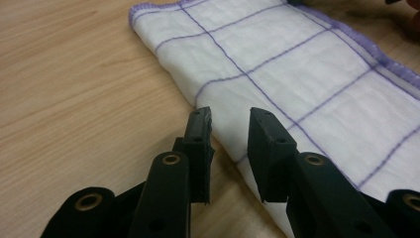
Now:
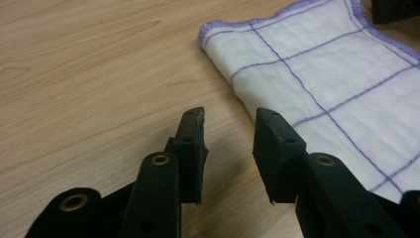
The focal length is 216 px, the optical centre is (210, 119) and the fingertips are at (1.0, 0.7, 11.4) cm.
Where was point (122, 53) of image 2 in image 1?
[59, 41]
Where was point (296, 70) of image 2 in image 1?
[220, 41]
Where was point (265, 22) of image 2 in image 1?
[195, 1]
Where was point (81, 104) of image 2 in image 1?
[18, 89]
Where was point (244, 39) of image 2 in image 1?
[170, 17]
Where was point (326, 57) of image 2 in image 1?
[249, 27]
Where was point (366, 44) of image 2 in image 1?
[287, 14]
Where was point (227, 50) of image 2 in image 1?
[151, 28]
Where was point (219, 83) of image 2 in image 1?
[150, 60]
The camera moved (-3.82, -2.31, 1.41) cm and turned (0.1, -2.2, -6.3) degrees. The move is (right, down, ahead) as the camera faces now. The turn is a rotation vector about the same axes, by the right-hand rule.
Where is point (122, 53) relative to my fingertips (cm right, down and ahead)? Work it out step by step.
In image 1: (59, 41)
Lens distortion: small
Without the rotation = (59, 41) rotated by (-0.1, 2.2, 6.3) degrees = (80, 28)
Disparity in x = 80 - 122 = -42 px
Pixels from centre = 80 - 210 = -130 px
Depth = (focal length * move right - pixels from centre * move ahead) / disparity = (216 * (-3.82) - (-130) * 1.41) / (-42) = (-825.12 - (-183.3)) / (-42) = -641.82 / (-42) = 15.3 cm
Right of the camera = (x - centre x) * depth / focal length = (122 - 210) * 15.3 / 216 = -6.2 cm
Down from the camera = (y - centre y) * depth / focal length = (53 - 119) * 15.3 / 216 = -4.7 cm
From the fingertips = (right, down, depth) - fingertips = (-6.2, -4.7, 15.3) - (1.0, 0.7, 11.4) = (-7.2, -5.4, 3.9) cm
If I closed now, would that point be between the fingertips? no
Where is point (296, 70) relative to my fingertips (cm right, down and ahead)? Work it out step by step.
In image 1: (220, 41)
Lens distortion: small
Without the rotation = (220, 41) rotated by (-0.1, 2.2, 6.3) degrees = (237, 43)
Disparity in x = 237 - 296 = -59 px
Pixels from centre = 237 - 210 = 27 px
Depth = (focal length * move right - pixels from centre * move ahead) / disparity = (216 * (-3.82) - 27 * 1.41) / (-59) = (-825.12 - 38.07) / (-59) = -863.19 / (-59) = 14.6 cm
Right of the camera = (x - centre x) * depth / focal length = (296 - 210) * 14.6 / 216 = 5.8 cm
Down from the camera = (y - centre y) * depth / focal length = (70 - 119) * 14.6 / 216 = -3.3 cm
From the fingertips = (right, down, depth) - fingertips = (5.8, -3.3, 14.6) - (1.0, 0.7, 11.4) = (4.8, -4.0, 3.2) cm
If I closed now, would that point be between the fingertips? no
